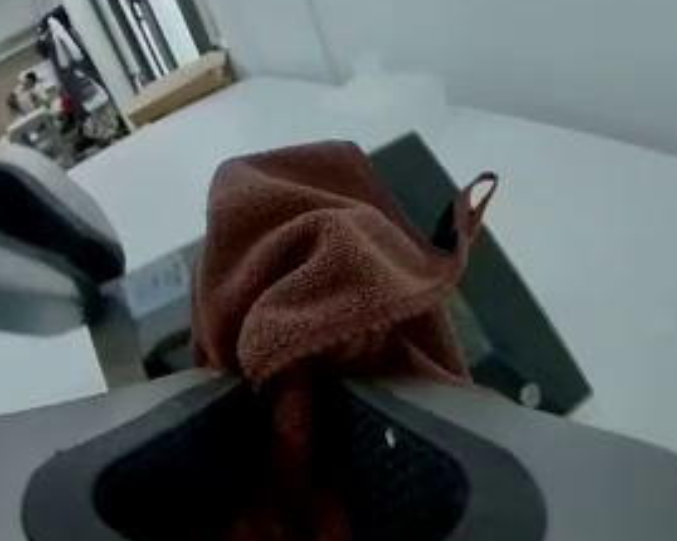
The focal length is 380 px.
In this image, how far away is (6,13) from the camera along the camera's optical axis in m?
2.751

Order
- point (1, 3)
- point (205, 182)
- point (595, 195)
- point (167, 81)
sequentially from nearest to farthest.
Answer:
point (595, 195) < point (205, 182) < point (167, 81) < point (1, 3)

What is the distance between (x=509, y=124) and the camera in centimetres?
33.5

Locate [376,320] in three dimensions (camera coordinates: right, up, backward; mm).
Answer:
(9, -13, -98)

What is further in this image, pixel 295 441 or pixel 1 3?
pixel 1 3

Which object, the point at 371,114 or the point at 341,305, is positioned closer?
the point at 341,305

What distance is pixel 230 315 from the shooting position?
104 millimetres

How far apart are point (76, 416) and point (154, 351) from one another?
4.7 cm

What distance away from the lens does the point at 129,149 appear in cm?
65.4

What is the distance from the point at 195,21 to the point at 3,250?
186.1 cm

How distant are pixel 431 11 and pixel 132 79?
12.539ft

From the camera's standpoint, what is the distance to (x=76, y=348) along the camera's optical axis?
27.6 cm

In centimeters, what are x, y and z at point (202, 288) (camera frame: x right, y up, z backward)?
(-4.0, -0.6, -10.9)

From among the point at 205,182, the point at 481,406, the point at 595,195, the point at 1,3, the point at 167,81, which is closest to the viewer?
the point at 481,406

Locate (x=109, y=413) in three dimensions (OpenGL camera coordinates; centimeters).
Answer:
(-4.7, -3.3, -7.2)

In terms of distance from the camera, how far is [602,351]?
18.0 centimetres

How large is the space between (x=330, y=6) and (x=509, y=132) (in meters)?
0.399

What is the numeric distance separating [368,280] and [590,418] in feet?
0.462

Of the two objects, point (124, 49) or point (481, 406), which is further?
point (124, 49)

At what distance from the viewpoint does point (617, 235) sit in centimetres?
22.0

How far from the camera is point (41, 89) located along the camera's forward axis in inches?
116.20

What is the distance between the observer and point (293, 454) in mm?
101

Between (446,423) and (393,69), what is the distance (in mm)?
562
